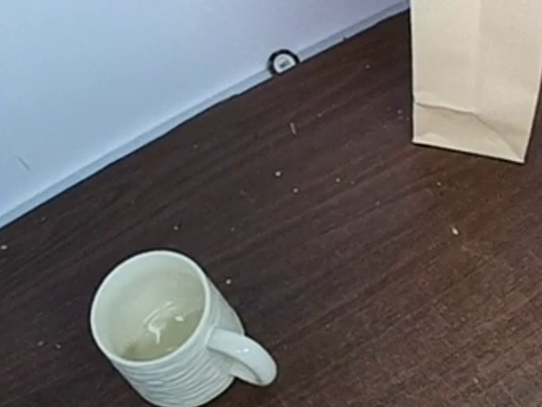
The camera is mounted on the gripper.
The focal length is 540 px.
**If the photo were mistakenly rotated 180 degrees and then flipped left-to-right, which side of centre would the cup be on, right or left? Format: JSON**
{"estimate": "left"}

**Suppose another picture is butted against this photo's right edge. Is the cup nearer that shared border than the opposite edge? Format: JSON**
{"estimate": "no"}

